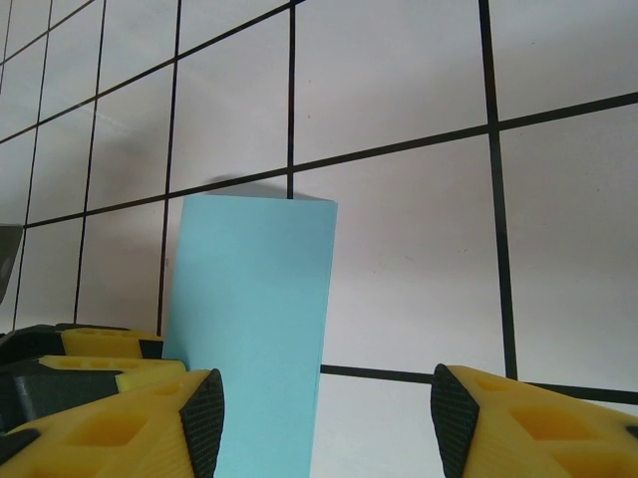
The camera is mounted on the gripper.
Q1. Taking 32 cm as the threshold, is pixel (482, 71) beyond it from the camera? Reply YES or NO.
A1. NO

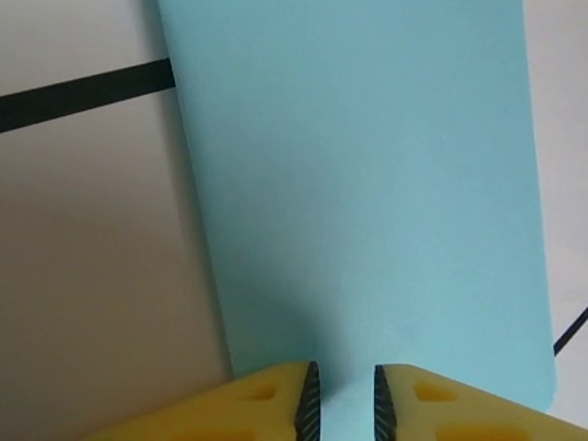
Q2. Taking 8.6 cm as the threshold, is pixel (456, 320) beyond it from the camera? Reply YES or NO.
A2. YES

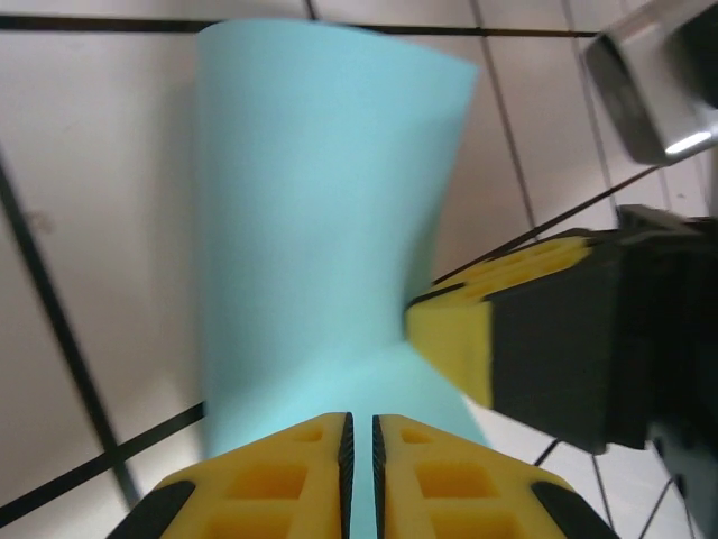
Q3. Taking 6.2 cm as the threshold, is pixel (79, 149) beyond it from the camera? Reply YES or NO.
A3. YES

